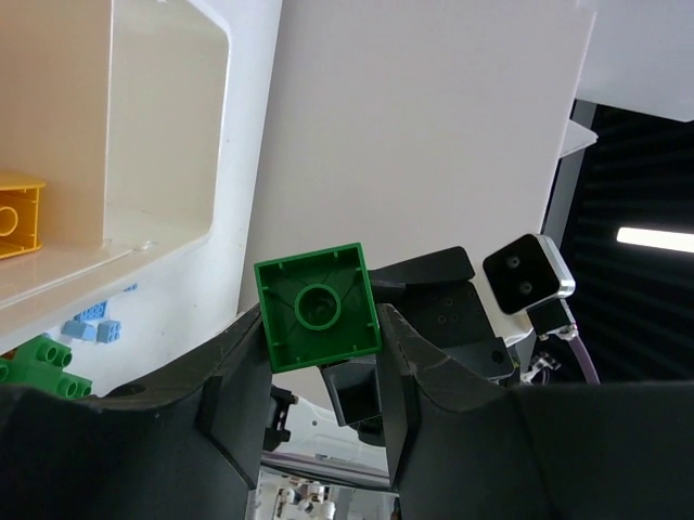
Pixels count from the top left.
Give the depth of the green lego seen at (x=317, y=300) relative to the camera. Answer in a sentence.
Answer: The depth of the green lego seen at (x=317, y=300) is 13 cm.
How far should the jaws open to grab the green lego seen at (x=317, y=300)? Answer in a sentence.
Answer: Width-wise, the green lego seen at (x=317, y=300) comes in at 3 cm.
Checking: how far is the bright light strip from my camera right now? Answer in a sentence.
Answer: From the viewpoint of this photo, the bright light strip is 288 cm away.
